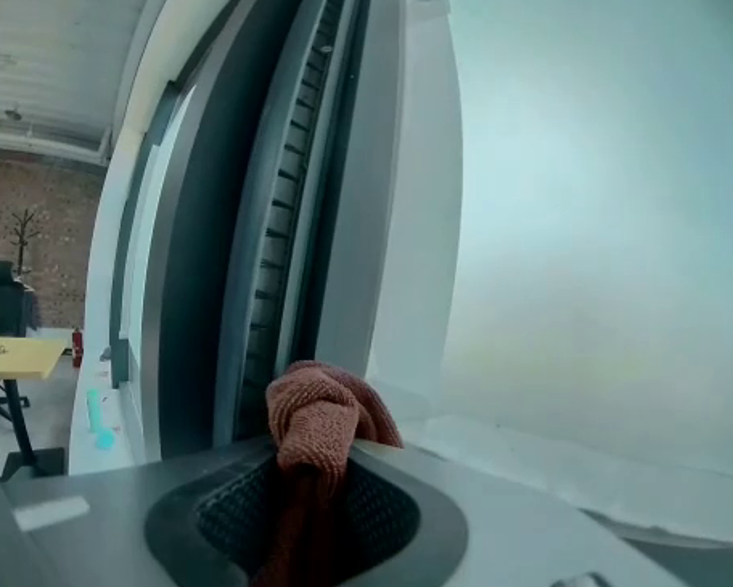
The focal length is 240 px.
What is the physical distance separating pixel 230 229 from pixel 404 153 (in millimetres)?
126

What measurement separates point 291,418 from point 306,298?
0.058 m

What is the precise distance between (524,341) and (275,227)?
5.26 inches

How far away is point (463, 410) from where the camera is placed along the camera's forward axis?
12.5 centimetres

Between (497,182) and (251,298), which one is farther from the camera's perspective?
(497,182)

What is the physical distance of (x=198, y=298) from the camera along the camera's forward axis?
105 mm

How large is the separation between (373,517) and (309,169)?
0.493 ft

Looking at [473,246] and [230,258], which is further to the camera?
[473,246]

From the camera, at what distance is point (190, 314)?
102 millimetres

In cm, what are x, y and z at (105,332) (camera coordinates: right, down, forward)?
(-237.3, 29.5, 142.8)

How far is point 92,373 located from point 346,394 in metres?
2.180

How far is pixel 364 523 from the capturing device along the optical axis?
0.220 ft

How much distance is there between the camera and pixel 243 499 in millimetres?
55

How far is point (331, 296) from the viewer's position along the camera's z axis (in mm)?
124

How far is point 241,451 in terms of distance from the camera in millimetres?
70

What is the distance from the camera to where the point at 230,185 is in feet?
0.367

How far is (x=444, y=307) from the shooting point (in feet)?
0.460

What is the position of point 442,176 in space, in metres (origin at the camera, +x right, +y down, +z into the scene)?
(0.049, -0.073, 0.149)

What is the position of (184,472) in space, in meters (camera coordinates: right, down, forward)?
(-0.053, 0.053, 0.048)

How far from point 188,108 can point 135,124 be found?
300.5cm
